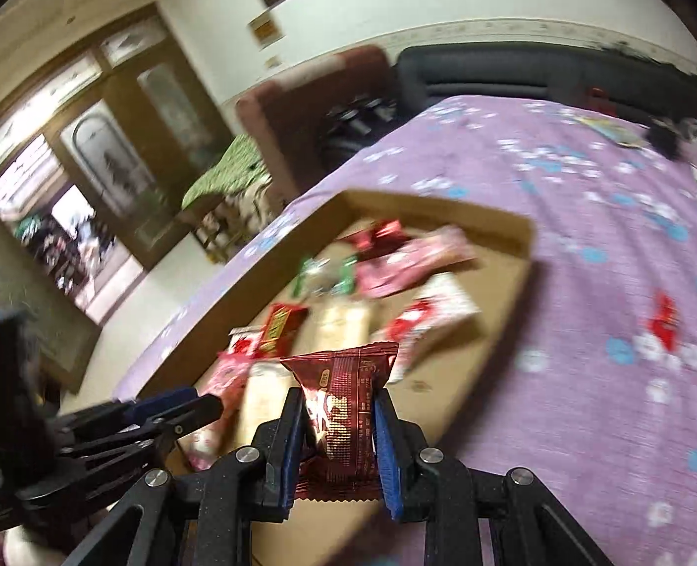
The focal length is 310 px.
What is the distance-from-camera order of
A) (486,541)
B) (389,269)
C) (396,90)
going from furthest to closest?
(396,90) > (389,269) > (486,541)

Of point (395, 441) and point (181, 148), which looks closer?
point (395, 441)

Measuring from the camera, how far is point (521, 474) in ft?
0.194

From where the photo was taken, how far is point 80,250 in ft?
10.892

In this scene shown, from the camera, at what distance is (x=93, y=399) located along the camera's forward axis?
5.116 ft

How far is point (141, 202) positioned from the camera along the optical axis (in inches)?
94.20

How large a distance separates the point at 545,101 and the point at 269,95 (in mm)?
1046

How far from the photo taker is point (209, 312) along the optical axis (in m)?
0.249

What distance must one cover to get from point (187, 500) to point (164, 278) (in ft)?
9.065

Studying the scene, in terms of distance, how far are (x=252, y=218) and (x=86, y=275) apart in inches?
147.61

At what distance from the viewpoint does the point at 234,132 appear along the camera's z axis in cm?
292.0

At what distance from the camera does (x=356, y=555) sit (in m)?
0.115

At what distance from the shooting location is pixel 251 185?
65.01 inches

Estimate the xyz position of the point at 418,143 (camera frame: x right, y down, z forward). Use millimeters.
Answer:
(109, -220, 432)

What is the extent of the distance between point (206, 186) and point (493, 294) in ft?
7.666

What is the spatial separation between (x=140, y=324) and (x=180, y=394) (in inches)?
91.87

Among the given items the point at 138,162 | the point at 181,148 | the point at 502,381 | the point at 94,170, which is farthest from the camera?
the point at 181,148

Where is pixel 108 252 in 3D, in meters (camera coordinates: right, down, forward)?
(-3.598, -0.587, 3.534)

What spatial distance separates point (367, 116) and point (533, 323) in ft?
4.544

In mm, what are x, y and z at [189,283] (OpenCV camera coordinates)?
(-1179, -24, 2056)

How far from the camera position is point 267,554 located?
0.401 feet

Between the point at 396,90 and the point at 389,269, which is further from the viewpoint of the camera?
the point at 396,90

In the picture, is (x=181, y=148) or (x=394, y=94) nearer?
(x=394, y=94)
